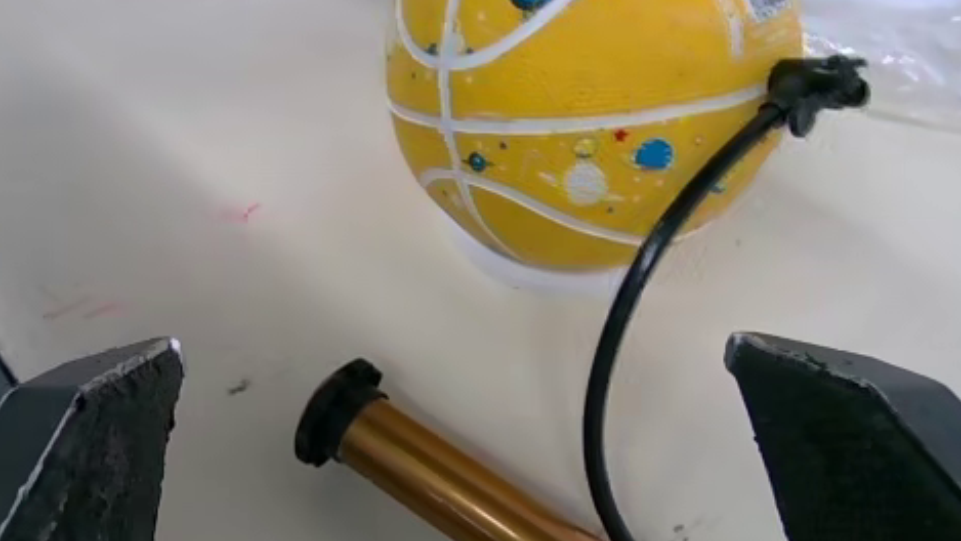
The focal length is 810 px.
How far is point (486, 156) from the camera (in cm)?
31.2
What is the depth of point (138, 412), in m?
0.086
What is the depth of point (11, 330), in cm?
37.3
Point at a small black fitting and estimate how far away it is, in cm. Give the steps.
Pixel: (349, 390)
Endpoints: (297, 455), (373, 369)
Size in the image = √((373 - 297)² + (455 - 369)²) = 115 px
True size ≈ 4.3 cm
Distance = focal length · true size / size in the image = 810 · 4.3 / 115 = 30.3 cm
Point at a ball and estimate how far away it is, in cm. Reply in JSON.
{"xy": [595, 21], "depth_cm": 28.2}
